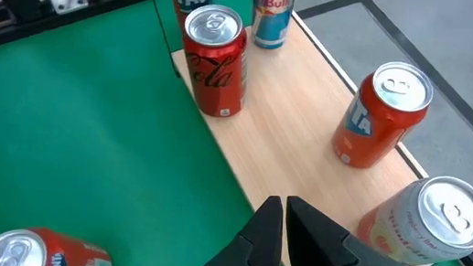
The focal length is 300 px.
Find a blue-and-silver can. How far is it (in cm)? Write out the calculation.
Position in the image: (267, 39)
Edge pixels: (253, 20), (287, 24)
Size in the image = √((287 - 253)² + (24 - 20)²) = 34 px
Physical size ≈ 4.5 cm
Depth = focal length × physical size / size in the image = 300 × 4.5 / 34 = 39.7 cm
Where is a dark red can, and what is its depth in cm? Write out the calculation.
Position in the image: (214, 40)
Edge pixels: (187, 60), (244, 60)
Size in the image = 244 - 187 = 57 px
Physical size ≈ 5.7 cm
Depth = focal length × physical size / size in the image = 300 × 5.7 / 57 = 30.0 cm
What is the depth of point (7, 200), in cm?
37.2
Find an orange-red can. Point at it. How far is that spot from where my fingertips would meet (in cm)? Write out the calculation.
Where the fingertips would meet: at (289, 212), depth ≈ 10.9 cm
Orange-red can: at (387, 109), depth ≈ 25.8 cm
Forward = object depth - fingertip depth = 25.8 - 10.9 = 14.9 cm
Right of the fingertips ≈ 10.0 cm
Down from the fingertips ≈ -6.4 cm
Straight-line distance = √(forward² + right² + down²) = √(14.9² + 10.0² + (-6.4)²) = 19.1 cm
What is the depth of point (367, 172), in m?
0.36
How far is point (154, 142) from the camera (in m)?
0.41
